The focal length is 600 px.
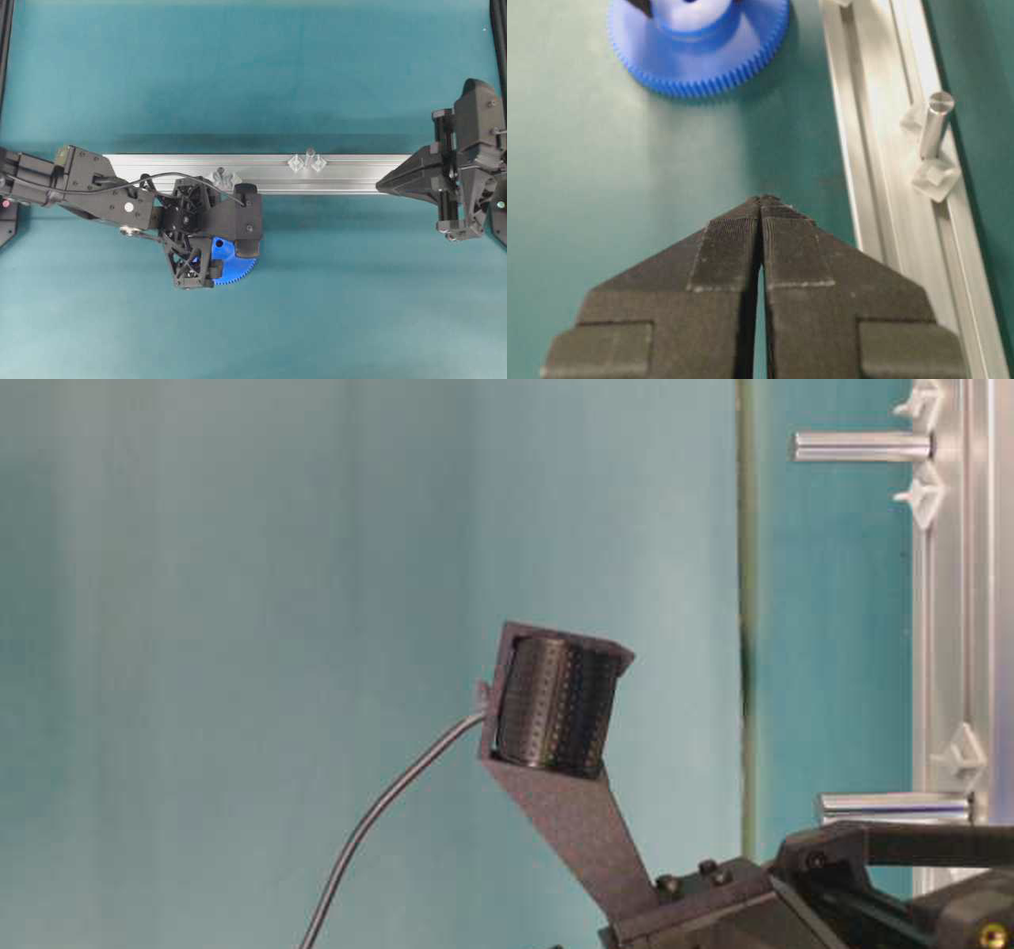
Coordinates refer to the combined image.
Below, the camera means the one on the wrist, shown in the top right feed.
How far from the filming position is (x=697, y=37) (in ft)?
1.218

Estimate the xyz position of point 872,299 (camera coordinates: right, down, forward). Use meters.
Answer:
(0.017, 0.016, 0.088)

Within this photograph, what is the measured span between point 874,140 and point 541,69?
9.15 inches

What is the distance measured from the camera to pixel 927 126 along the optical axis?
28.1 centimetres

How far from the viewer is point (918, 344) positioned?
7.8cm

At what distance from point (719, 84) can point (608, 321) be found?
29.9 centimetres

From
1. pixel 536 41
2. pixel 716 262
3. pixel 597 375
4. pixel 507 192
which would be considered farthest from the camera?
pixel 536 41

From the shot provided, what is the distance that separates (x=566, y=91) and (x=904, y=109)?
22.0 cm

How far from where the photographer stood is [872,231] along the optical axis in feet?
1.033

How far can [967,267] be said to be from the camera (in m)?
0.297

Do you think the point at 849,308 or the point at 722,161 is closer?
the point at 849,308

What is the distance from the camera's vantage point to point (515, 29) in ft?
1.396

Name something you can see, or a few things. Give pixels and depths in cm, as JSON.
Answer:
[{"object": "shaft", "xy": [933, 124], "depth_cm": 27.4}]

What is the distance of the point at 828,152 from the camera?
1.151 ft

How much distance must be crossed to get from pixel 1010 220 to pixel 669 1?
24.2 centimetres

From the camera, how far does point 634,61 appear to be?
0.379 metres

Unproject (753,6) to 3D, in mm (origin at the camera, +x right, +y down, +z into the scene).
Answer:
(-4, -115, 378)

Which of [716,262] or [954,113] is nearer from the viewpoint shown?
[716,262]
